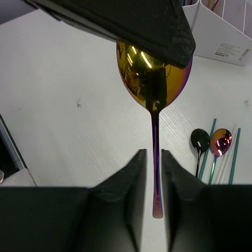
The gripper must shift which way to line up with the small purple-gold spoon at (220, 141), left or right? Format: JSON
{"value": "right"}

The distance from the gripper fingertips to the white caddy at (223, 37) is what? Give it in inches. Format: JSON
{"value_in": 14.0}

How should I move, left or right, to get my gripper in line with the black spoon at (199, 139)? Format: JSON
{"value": "right"}

